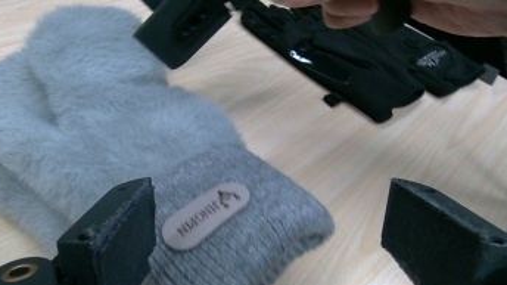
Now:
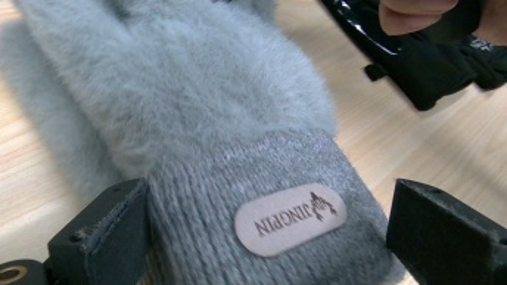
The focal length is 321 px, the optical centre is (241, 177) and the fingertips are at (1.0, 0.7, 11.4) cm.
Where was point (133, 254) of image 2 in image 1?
[139, 253]
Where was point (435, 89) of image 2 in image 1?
[387, 103]
